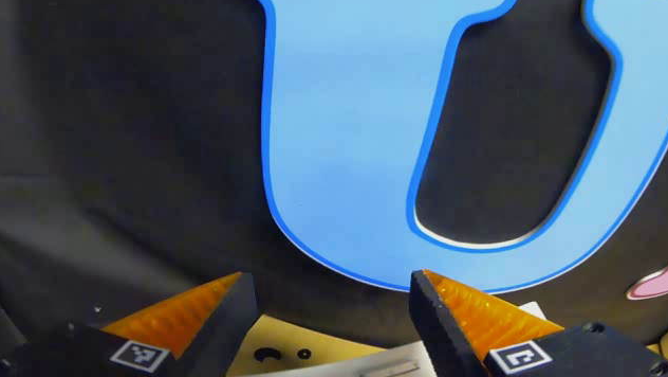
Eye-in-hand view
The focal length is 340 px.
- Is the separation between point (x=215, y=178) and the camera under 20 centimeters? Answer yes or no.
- no
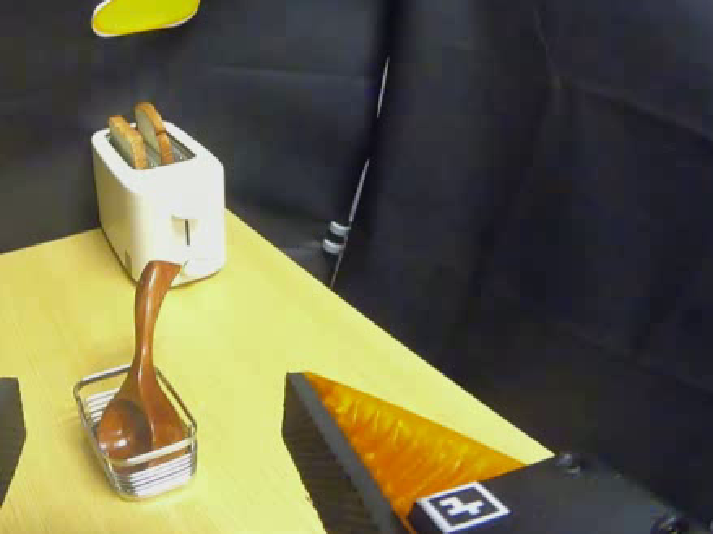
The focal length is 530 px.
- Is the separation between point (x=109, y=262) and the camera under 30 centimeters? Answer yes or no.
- no
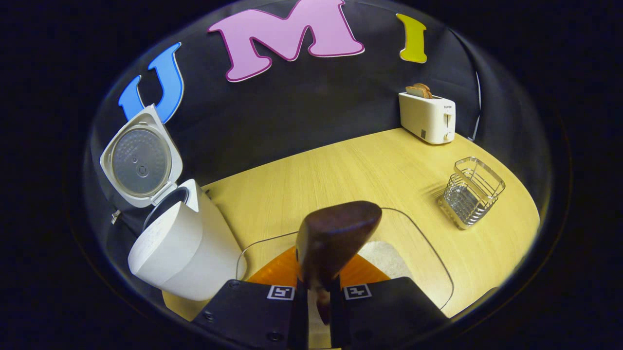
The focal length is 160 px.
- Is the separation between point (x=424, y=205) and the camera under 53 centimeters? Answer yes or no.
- yes
